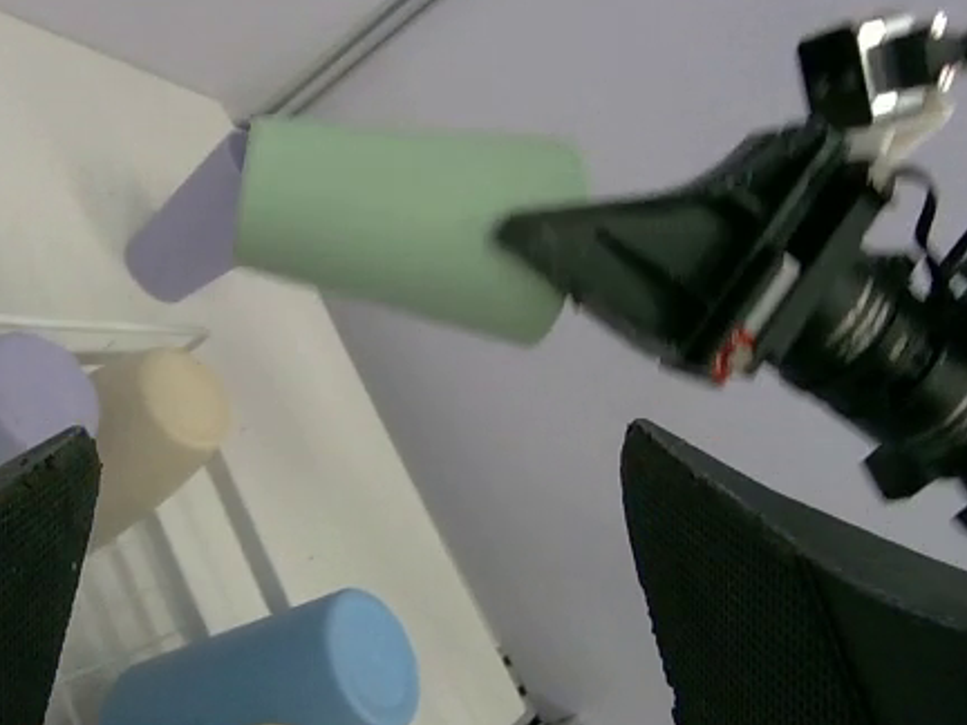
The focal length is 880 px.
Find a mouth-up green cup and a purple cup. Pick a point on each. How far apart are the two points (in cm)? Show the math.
Mouth-up green cup: at (365, 215), depth ~ 32.6 cm
Purple cup: at (182, 249), depth ~ 64.7 cm
Gap across the image ~ 13.5 cm
Depth gap = 64.7 - 32.6 = 32.1 cm
Straight-line distance = sqrt(gap across the image**2 + depth gap**2) = sqrt(13.5**2 + 32.1**2) = 34.8 cm
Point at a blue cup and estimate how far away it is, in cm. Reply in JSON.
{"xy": [327, 670], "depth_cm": 33.8}
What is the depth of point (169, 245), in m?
0.65
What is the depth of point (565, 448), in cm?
86.7
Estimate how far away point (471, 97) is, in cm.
92.0
